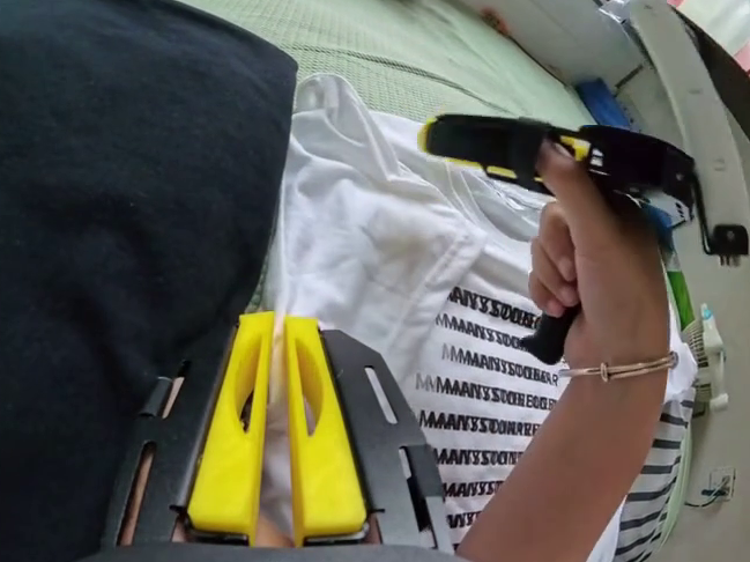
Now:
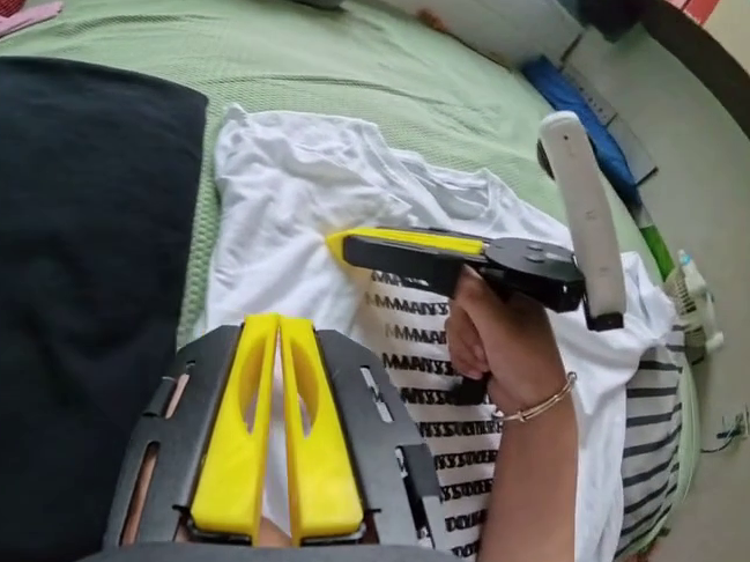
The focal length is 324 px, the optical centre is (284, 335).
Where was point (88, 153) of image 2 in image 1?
[166, 103]
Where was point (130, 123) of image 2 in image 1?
[215, 76]
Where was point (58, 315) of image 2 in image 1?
[119, 303]
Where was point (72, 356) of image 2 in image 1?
[134, 356]
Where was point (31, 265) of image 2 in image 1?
[88, 235]
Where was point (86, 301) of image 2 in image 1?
[154, 288]
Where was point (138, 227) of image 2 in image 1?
[219, 203]
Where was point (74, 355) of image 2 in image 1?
[137, 355]
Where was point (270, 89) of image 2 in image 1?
[344, 65]
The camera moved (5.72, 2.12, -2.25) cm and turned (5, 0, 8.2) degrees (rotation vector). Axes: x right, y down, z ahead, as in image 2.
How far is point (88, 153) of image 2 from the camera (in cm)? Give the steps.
In image 1: (166, 103)
Lens distortion: too large to triangulate
Depth ~ 19.7 cm
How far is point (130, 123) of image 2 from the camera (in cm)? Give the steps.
In image 1: (215, 76)
Lens distortion: too large to triangulate
Depth ~ 22.0 cm
